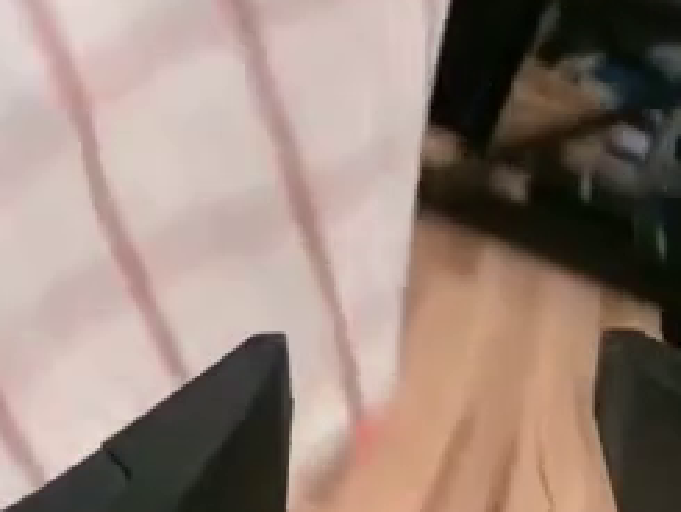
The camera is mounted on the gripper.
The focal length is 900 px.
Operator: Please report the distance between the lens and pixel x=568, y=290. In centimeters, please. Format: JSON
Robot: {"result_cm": 74.3}
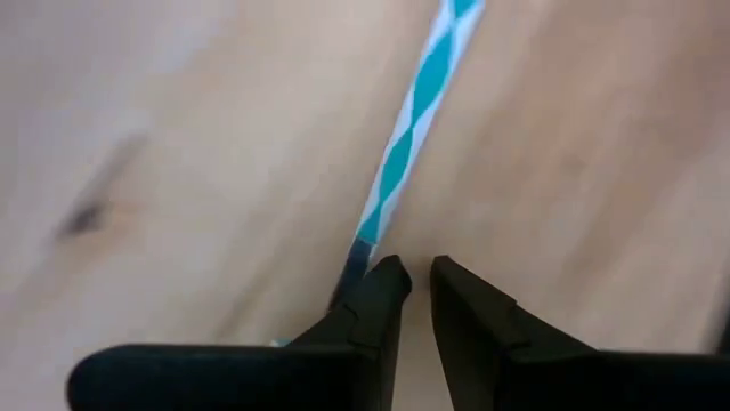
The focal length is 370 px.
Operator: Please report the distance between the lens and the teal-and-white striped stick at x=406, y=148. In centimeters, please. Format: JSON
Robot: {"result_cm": 10.7}
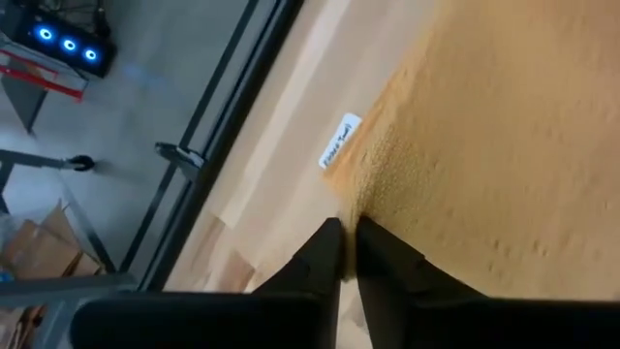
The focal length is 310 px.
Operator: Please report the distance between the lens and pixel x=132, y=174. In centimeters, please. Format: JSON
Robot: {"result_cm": 175.5}
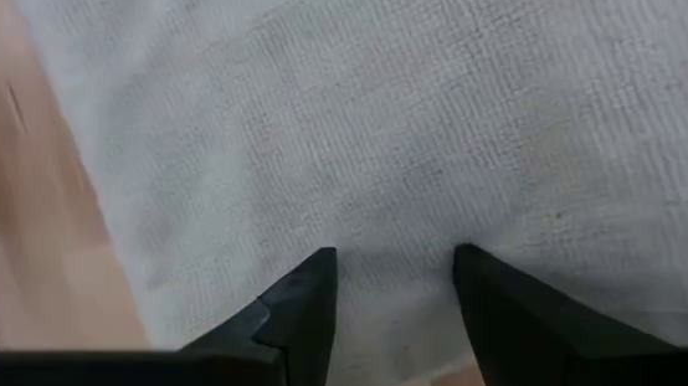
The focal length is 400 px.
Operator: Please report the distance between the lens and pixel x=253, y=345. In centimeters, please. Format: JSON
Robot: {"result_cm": 5.7}
